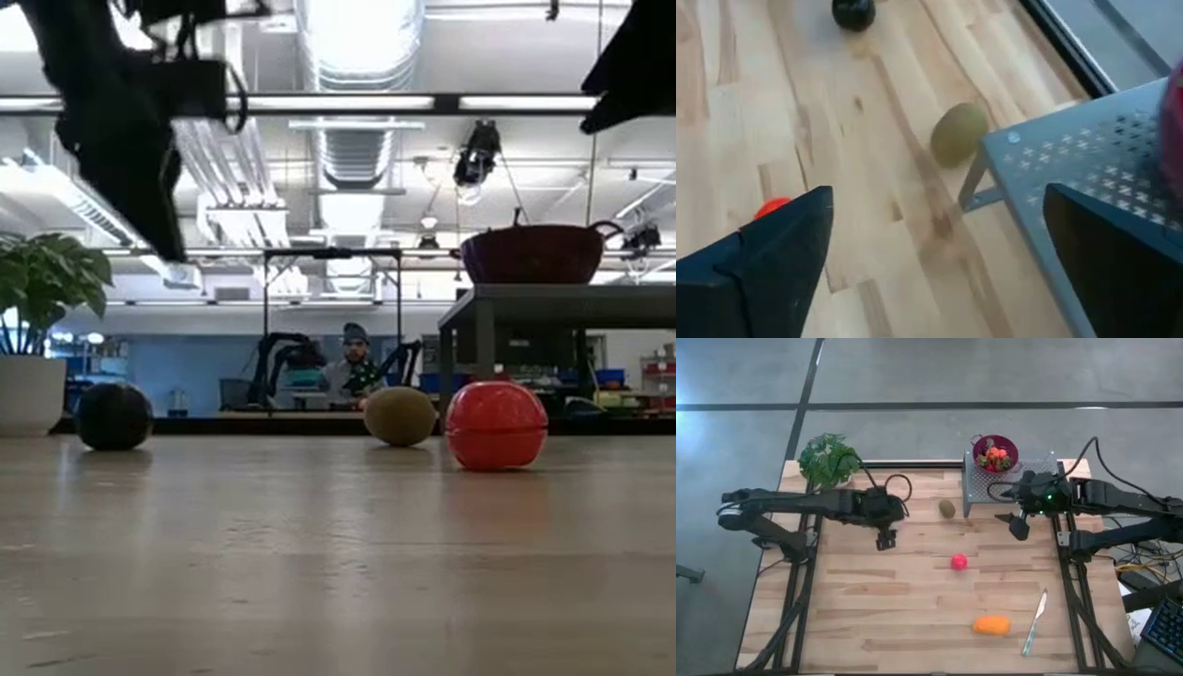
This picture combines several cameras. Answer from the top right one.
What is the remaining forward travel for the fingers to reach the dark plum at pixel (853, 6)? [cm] The fingertips would come level with the dark plum at pixel (853, 6) after a forward move of 39.2 cm.
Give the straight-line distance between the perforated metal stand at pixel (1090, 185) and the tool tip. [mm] The perforated metal stand at pixel (1090, 185) sits 168 mm from the gripper's fingertips.
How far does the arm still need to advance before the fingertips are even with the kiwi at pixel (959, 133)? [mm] Along the tool axis, the kiwi at pixel (959, 133) sits beyond the tool tip by 247 mm.
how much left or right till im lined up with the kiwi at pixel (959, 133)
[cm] Seen from the wrist camera, the kiwi at pixel (959, 133) is offset from the fingertips by 3.6 cm to the right.
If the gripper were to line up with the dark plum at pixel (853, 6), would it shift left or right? The dark plum at pixel (853, 6) lies to the gripper's left.
